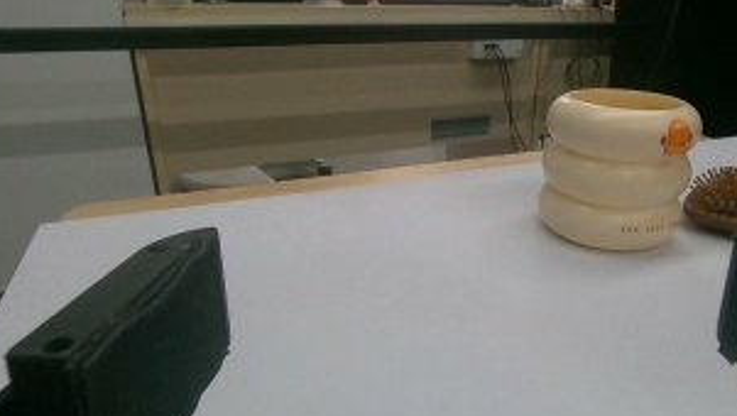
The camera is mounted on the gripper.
(1) Say the depth of pixel (735,162). A rough figure will do.
Solution: 21 inches
(2) How far off is pixel (167,104) from whoever took this picture? A rough figure will do.
Solution: 55 inches
(3) i need the depth for pixel (236,267)
A rough figure will do.
Solution: 14 inches
(4) How far is pixel (111,241) from where the picture was taken? A rough figure will do.
Solution: 16 inches
(5) distance from pixel (735,162) to pixel (111,241)? A rough figure will do.
Solution: 24 inches
(6) Give the 3D distance separating pixel (647,348) and pixel (167,104). A rough figure will do.
Solution: 54 inches
(7) Pixel (392,118) is how far from the camera? A rough figure will do.
Solution: 64 inches
